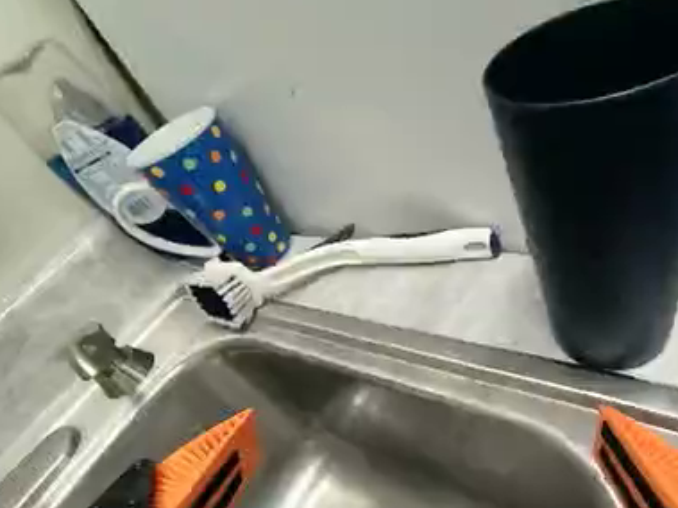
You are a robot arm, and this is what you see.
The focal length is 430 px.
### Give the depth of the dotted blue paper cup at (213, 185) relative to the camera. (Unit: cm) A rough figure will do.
I'd say 42 centimeters.

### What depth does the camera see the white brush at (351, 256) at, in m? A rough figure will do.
Close to 0.40 meters.

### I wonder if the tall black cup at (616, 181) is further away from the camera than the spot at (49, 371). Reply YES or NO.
NO.

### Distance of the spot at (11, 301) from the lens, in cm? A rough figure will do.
Maybe 47 centimeters.

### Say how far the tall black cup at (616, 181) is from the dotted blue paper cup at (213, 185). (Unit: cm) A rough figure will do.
Just about 35 centimeters.

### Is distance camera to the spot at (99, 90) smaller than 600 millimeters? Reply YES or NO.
YES.

